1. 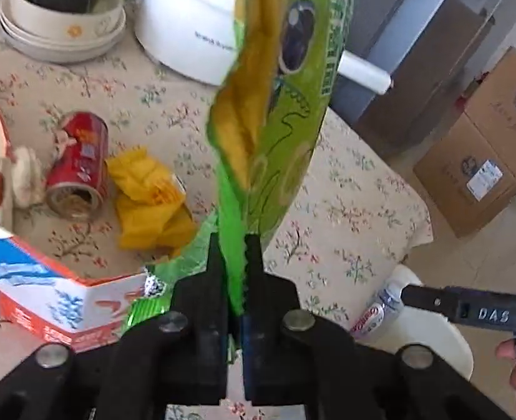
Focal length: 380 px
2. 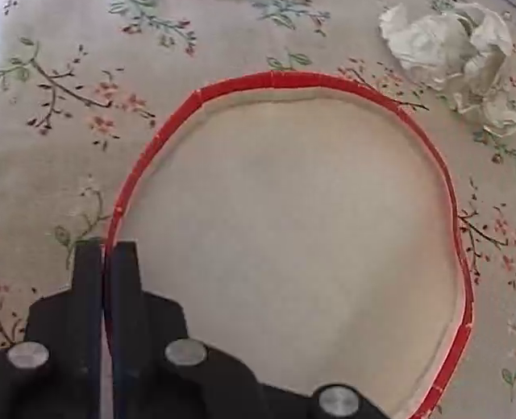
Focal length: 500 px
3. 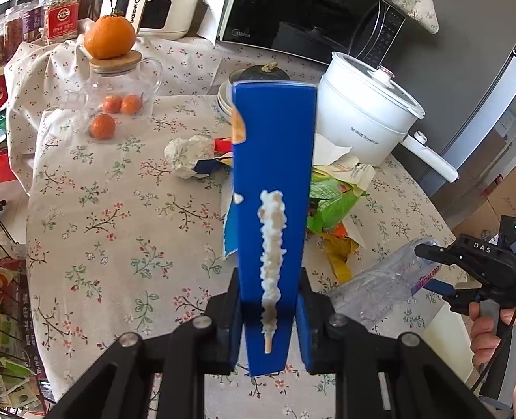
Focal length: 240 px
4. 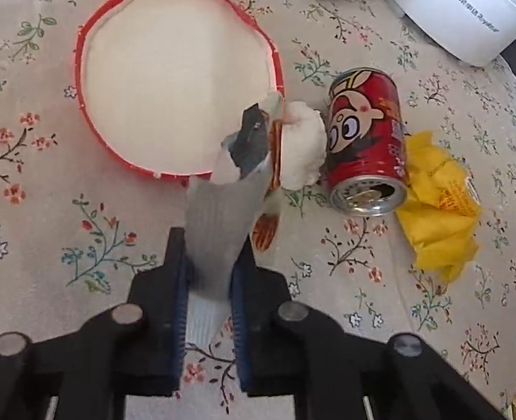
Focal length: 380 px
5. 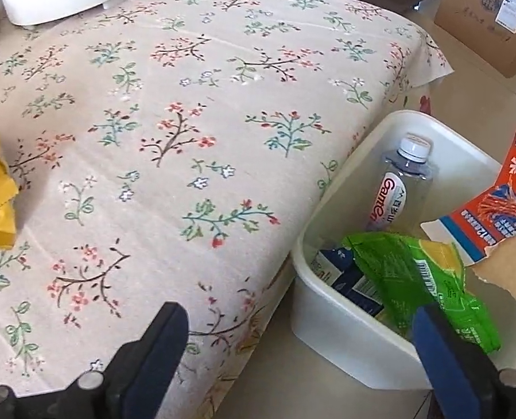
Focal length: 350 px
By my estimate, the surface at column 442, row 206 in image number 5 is fourteen inches from the camera.
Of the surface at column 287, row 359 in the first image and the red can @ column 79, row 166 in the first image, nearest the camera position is the surface at column 287, row 359 in the first image.
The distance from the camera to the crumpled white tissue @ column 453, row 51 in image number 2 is ten inches.
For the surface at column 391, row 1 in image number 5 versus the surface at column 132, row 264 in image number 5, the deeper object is the surface at column 391, row 1 in image number 5.
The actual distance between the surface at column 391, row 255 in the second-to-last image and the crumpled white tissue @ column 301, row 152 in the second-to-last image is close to four inches.
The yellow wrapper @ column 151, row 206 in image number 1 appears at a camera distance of twelve inches.
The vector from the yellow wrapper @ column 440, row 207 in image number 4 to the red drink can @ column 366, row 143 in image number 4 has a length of three inches.
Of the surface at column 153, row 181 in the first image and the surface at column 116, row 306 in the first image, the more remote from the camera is the surface at column 153, row 181 in the first image.
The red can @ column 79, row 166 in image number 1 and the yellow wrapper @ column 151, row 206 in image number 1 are three inches apart.
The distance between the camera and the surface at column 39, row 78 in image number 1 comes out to fourteen inches.
